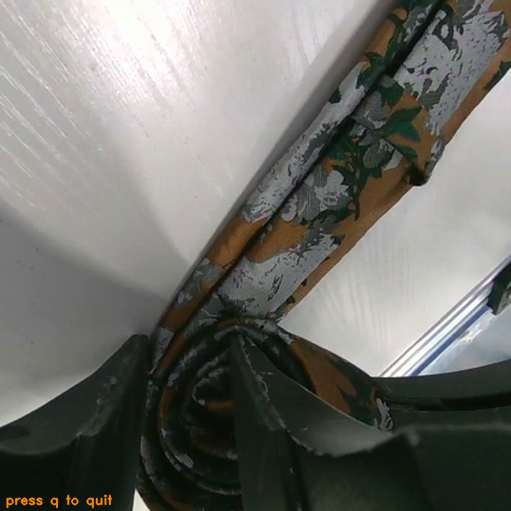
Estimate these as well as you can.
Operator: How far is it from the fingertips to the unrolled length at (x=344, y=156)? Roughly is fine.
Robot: 7 cm
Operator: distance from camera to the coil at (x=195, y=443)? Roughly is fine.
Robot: 15 cm
